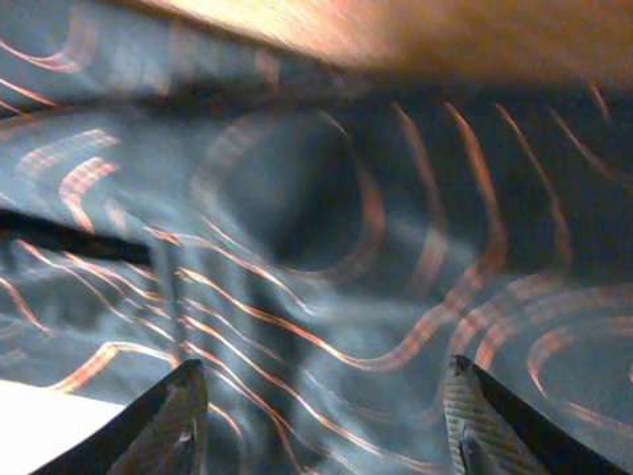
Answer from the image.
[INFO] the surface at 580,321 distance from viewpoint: 14.0 cm
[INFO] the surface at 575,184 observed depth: 12.2 cm
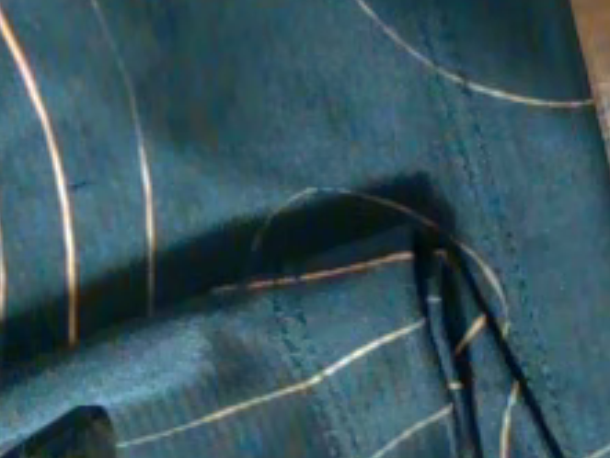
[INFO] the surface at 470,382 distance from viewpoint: 13.3 cm
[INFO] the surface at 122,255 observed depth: 13.5 cm
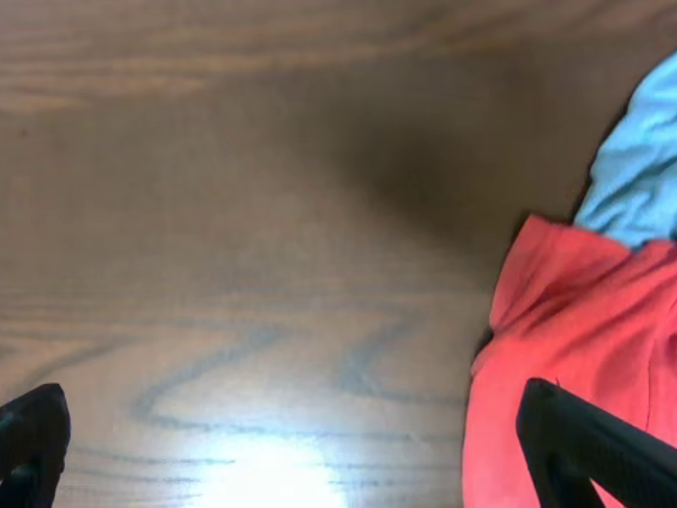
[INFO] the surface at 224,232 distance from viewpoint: 30.7 cm
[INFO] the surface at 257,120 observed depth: 31.7 cm
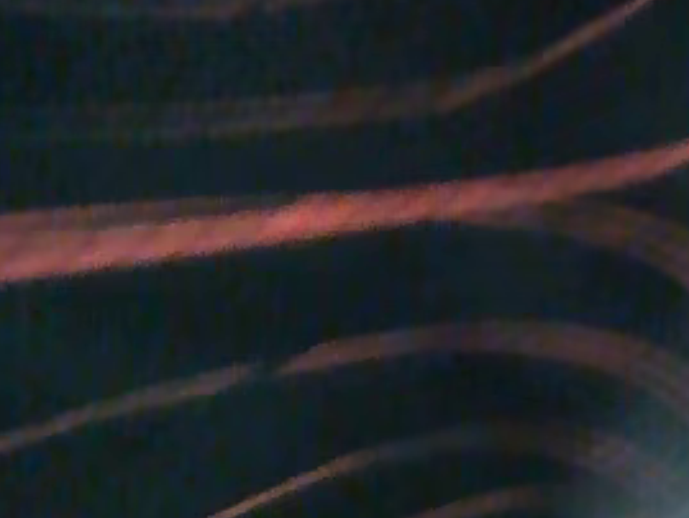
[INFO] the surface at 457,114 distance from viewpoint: 8.1 cm
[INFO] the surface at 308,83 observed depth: 7.5 cm
